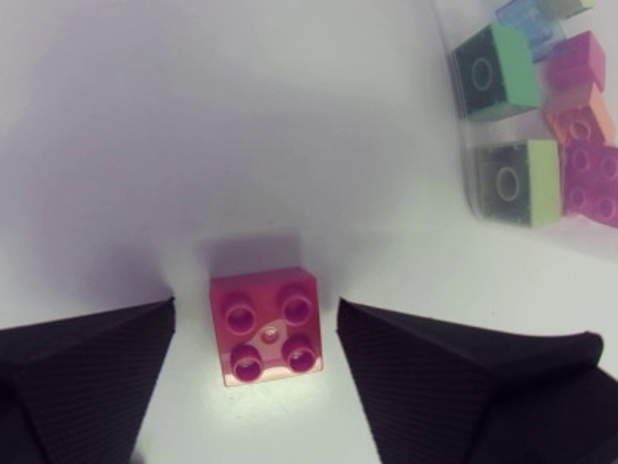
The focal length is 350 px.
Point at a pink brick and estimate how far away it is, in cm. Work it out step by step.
Pixel: (262, 302)
Edges: (216, 333), (318, 318)
Apparent span = √((318 - 216)² + (333 - 318)²) = 103 px
Actual span ≈ 3.0 cm
Depth = focal length × actual span / apparent span = 350 × 3.0 / 103 = 10.2 cm
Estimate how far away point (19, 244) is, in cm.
10.4
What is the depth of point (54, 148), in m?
0.105
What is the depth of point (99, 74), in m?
0.106
